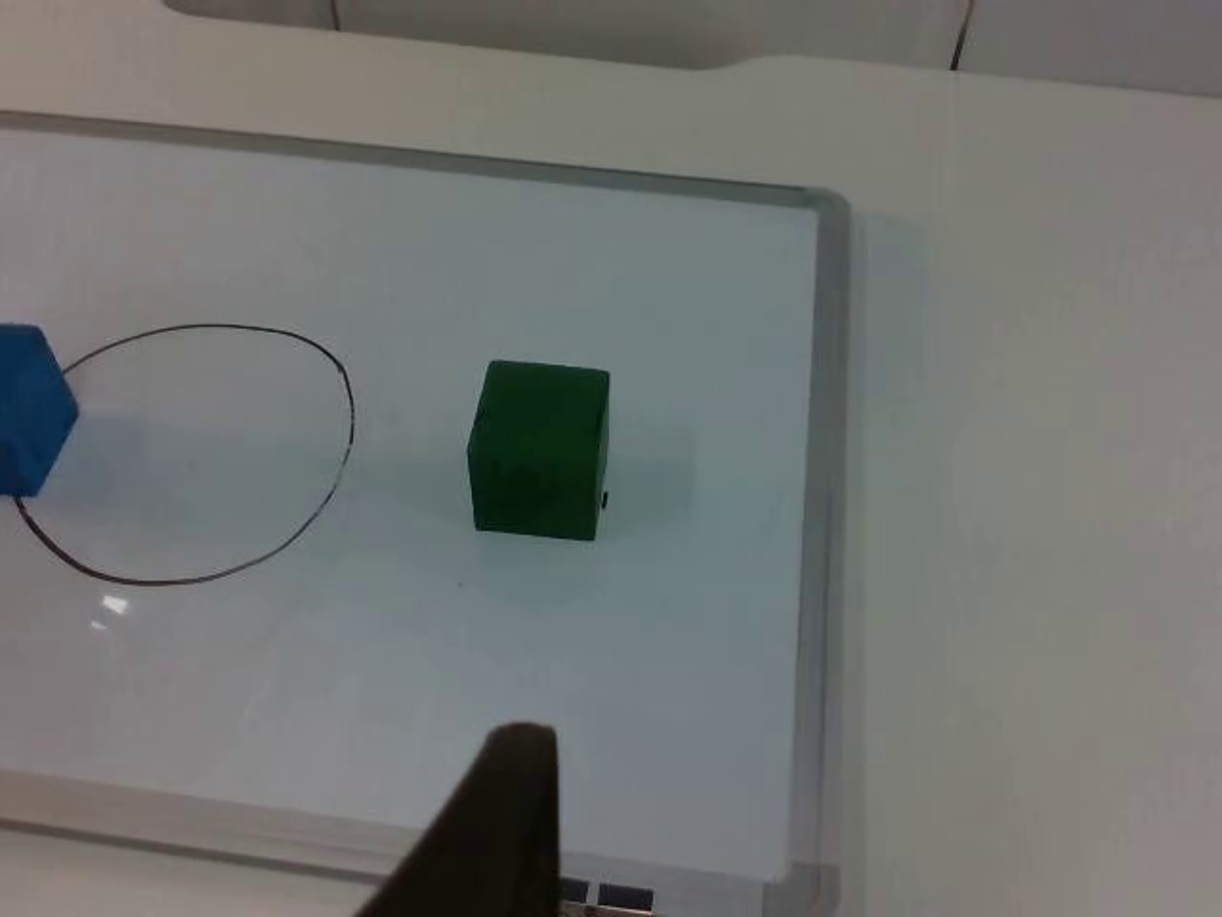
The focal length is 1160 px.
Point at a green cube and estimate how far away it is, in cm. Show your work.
Pixel: (543, 449)
Opposite edges: (530, 534), (545, 363)
Span in pixels = √((545 - 530)² + (534 - 363)²) = 172 px
Real span ≈ 6.8 cm
Depth = focal length × real span / span in pixels = 1160 × 6.8 / 172 = 45.9 cm
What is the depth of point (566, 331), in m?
0.55
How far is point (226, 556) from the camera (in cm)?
46.0
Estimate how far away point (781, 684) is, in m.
0.42
